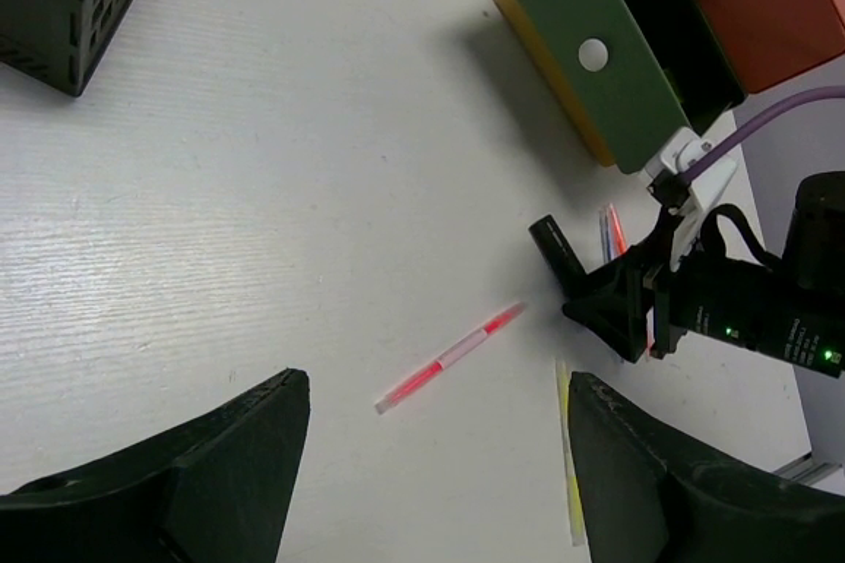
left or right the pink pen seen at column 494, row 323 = Right.
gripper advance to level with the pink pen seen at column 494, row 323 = 20cm.
